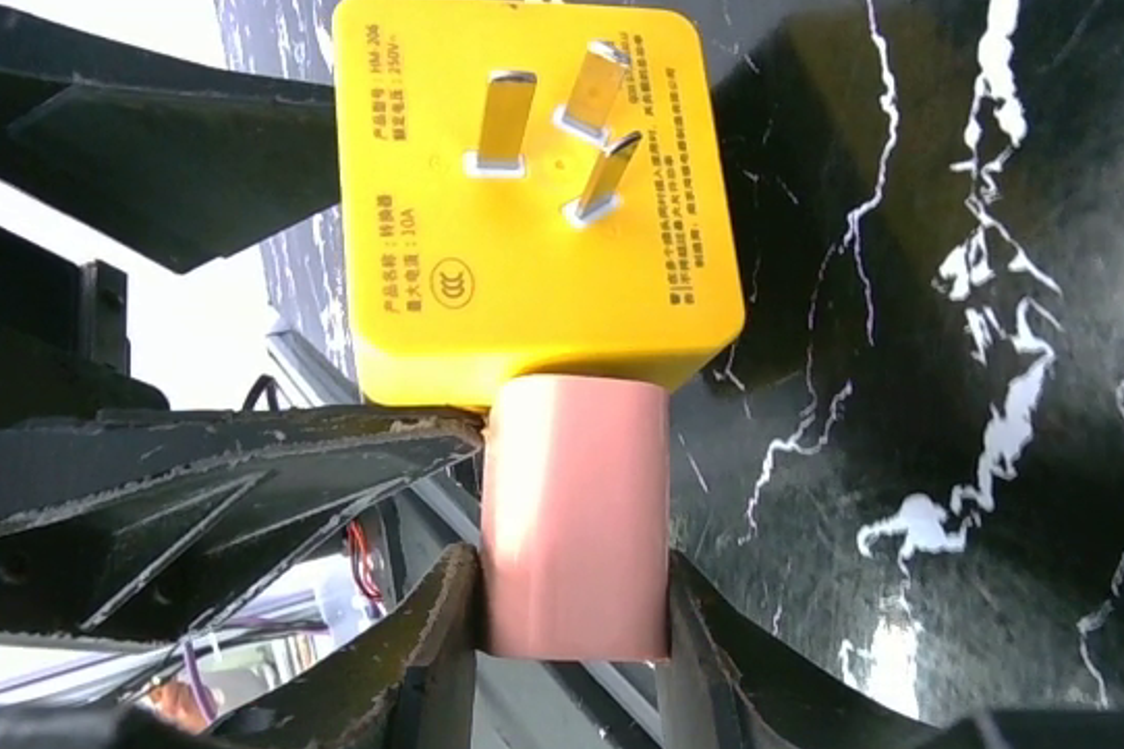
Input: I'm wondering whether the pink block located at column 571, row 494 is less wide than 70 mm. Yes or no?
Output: yes
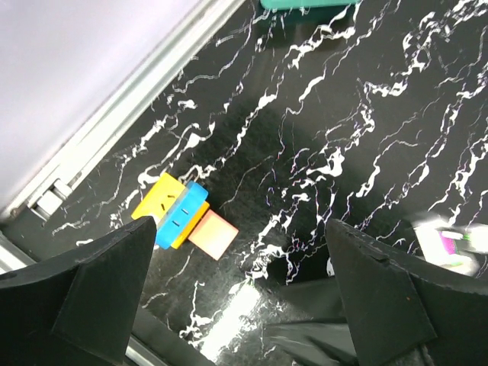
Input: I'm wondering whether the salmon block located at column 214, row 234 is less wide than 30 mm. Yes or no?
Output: no
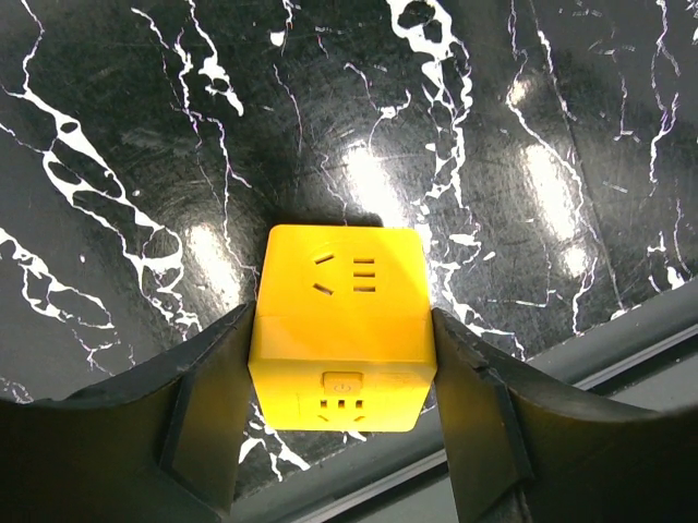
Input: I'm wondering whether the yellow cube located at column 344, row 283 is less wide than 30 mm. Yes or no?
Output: no
